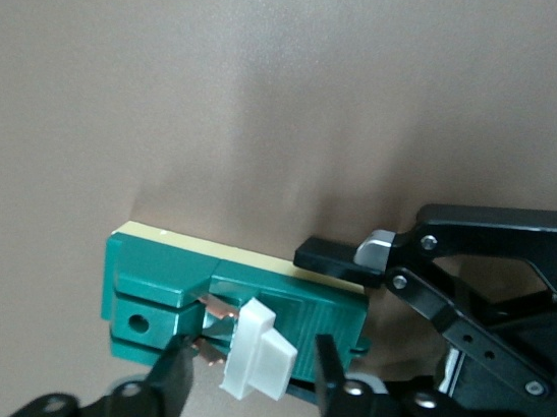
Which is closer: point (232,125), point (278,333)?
Point (278,333).
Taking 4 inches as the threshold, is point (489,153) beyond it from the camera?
Yep.
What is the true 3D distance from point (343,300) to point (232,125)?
3.5 inches.
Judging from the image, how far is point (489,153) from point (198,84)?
5.0 inches.
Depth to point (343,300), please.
6.3 inches.
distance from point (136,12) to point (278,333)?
5.7 inches.
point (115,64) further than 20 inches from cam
Nope.
